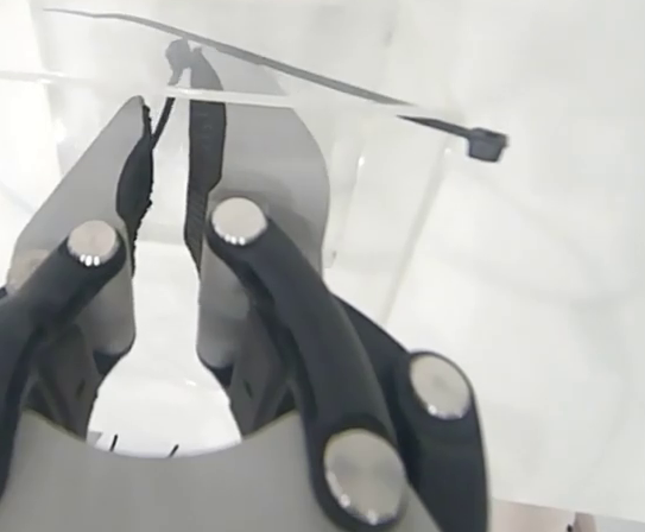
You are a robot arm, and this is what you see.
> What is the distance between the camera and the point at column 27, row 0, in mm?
101 mm
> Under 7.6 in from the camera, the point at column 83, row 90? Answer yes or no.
yes
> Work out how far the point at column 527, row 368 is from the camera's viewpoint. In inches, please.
8.0 in
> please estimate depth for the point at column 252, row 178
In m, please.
0.089 m
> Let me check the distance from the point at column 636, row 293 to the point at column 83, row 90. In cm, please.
15.3 cm
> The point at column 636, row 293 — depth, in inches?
6.8 in
